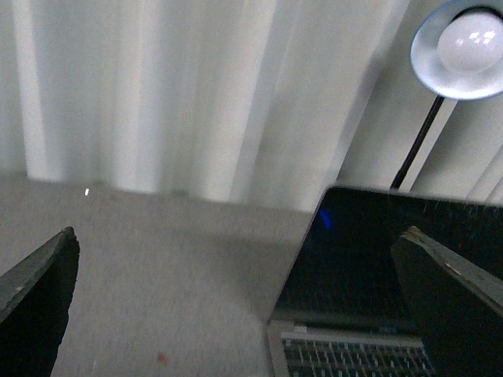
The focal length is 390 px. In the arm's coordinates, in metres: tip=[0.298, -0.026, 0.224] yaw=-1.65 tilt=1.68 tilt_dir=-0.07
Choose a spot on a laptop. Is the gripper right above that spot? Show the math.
Laptop: at (342, 329)
Where the gripper would land: below the picture
Offset right in the picture ≈ 0.207 m
Offset up in the picture ≈ 0.249 m
Picture right, in the arm's axes = (cos(yaw), sin(yaw)) = (cos(-1.65), sin(-1.65)) = (-0.079, -0.997)
Picture up, in the arm's axes = (-sin(yaw), cos(yaw)) = (0.997, -0.079)
Move = offset right × picture right + offset up × picture up = 0.207 × (-0.079, -0.997) + 0.249 × (0.997, -0.079) = (0.232, -0.226) m
Target = tip + move = (0.298, -0.026) + (0.232, -0.226) = (0.530, -0.252) m
Length of the move = √(0.232² + (-0.226)²) = 0.324 m
Lined up (within 0.02 m)? 0.324 ≥ 0.02, so no
